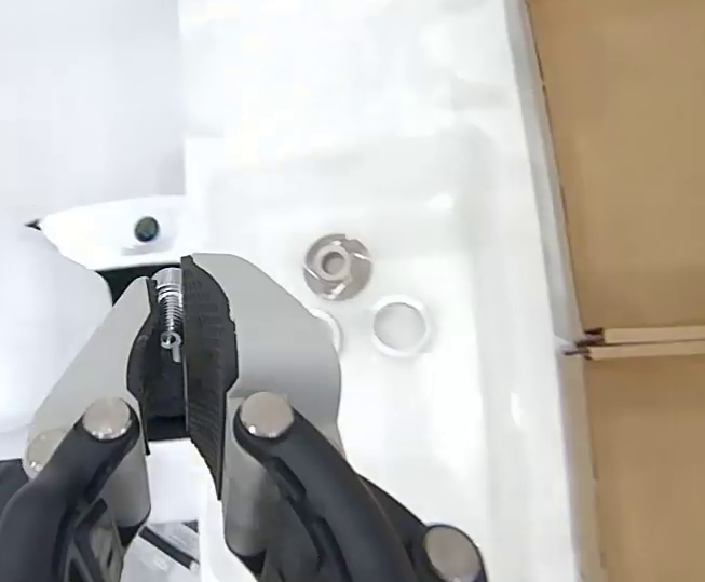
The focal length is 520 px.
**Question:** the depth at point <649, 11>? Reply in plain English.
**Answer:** Point <649, 11> sits 17.0 in from the camera.

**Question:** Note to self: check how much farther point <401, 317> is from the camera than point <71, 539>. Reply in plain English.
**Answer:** The depth of point <401, 317> exceeds that of point <71, 539> by 14.5 in.

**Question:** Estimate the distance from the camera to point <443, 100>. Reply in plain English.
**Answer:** The photo places point <443, 100> at a depth of 17.8 in.

